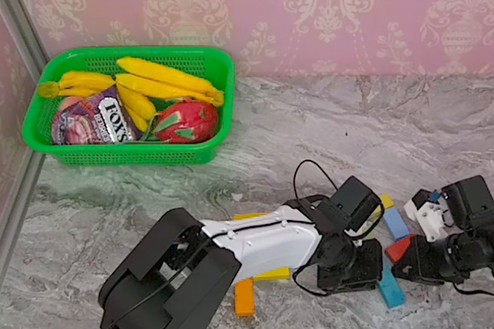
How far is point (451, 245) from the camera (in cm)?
84.1
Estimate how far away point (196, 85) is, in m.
1.131
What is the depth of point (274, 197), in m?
1.053
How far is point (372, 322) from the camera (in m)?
0.902
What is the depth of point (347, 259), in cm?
81.7
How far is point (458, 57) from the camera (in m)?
1.213
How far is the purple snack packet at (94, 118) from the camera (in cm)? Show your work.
Actual size ~ 13.9 cm
Endpoints: (55, 123), (132, 112)
Apparent size = sqrt((132 - 55)**2 + (123 - 112)**2) = 78 px
Focal length ~ 570 px
Depth = focal length * actual size / apparent size = 570 * 13.9 / 78 = 101.6 cm
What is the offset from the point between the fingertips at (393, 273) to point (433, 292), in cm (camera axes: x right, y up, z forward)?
6.3, -2.8, -1.5
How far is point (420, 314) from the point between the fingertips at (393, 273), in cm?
7.8
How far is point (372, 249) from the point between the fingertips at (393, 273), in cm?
11.4
